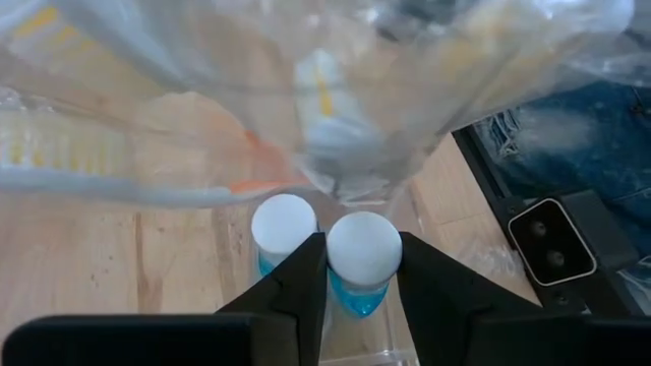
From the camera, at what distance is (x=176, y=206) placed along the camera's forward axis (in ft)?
0.715

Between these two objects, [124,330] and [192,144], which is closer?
[124,330]

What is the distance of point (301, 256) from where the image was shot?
0.278 ft

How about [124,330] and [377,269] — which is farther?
[377,269]

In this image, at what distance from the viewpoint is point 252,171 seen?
234 millimetres

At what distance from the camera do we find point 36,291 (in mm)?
189

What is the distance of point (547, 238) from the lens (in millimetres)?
181

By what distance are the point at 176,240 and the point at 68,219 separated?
0.240 ft

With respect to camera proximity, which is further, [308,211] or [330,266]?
[308,211]

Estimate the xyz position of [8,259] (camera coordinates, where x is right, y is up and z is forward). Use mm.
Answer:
(-193, -44, 197)

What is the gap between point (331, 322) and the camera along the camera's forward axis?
0.622 ft

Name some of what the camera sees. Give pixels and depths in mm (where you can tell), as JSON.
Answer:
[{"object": "clear crinkly pouch", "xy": [427, 92]}, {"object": "white cap", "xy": [364, 248], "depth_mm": 96}]

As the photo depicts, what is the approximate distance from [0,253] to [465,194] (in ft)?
0.982

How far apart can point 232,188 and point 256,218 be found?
11.5 cm

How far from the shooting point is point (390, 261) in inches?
3.69

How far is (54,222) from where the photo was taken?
0.209 meters

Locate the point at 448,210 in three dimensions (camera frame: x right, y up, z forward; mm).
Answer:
(82, -17, 225)

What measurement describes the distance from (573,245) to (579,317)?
0.163 m
